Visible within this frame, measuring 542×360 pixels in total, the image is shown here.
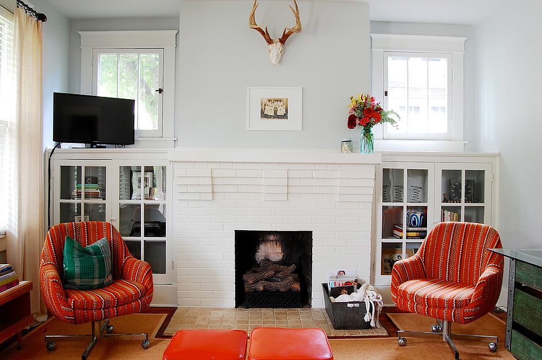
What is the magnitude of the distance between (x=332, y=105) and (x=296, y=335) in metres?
2.09

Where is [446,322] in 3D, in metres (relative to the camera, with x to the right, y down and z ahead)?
(1.25, 1.01, 2.72)

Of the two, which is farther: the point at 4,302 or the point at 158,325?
the point at 158,325

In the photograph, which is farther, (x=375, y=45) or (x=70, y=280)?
(x=375, y=45)

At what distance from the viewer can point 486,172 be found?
3.54 meters

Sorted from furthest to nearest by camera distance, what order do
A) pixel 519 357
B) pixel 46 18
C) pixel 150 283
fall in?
1. pixel 46 18
2. pixel 150 283
3. pixel 519 357

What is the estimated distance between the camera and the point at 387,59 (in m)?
3.86

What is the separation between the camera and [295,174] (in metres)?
3.33

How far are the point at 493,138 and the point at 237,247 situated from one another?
261 centimetres

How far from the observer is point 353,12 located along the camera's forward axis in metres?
3.45

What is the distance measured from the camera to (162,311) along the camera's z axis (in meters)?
3.38

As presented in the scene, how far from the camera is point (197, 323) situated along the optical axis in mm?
3070

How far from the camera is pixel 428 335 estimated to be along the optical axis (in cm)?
276

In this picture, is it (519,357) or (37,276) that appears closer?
(519,357)

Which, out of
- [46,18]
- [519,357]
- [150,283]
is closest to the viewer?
[519,357]

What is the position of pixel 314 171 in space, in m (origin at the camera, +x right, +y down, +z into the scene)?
(0.37, -0.07, 3.32)

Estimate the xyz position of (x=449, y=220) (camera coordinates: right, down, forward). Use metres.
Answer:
(1.67, 0.38, 3.58)

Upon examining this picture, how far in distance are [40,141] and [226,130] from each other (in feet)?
5.00

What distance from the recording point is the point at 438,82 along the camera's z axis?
3.89 m

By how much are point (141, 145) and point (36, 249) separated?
4.23 ft

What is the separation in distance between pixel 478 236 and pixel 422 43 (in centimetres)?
206

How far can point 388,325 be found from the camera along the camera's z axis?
10.2 ft

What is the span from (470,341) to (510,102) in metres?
2.05
